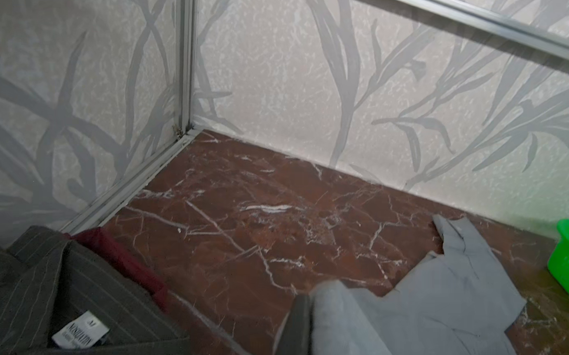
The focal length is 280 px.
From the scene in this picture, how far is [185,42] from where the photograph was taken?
598 millimetres

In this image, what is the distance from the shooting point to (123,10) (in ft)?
1.50

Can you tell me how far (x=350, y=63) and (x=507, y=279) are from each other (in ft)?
1.68

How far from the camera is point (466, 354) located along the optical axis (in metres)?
0.39

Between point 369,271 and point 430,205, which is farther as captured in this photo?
point 430,205

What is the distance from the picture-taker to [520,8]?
0.46 m

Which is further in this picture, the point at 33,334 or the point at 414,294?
the point at 414,294

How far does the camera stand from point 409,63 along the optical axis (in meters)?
0.55

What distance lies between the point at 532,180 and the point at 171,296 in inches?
31.56

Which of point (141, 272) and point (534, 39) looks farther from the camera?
point (534, 39)

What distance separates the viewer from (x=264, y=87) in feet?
2.13

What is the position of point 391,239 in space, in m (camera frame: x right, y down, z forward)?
(0.213, 0.112, 0.537)

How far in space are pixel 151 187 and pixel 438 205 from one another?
628 millimetres

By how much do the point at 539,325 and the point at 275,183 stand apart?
1.725ft

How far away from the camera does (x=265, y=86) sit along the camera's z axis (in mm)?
650

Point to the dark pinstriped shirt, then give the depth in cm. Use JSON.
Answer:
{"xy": [28, 313], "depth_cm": 27.3}

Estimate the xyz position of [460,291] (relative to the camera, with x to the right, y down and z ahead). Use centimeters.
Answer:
(30.9, 18.5, 46.8)

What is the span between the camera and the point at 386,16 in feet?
1.69
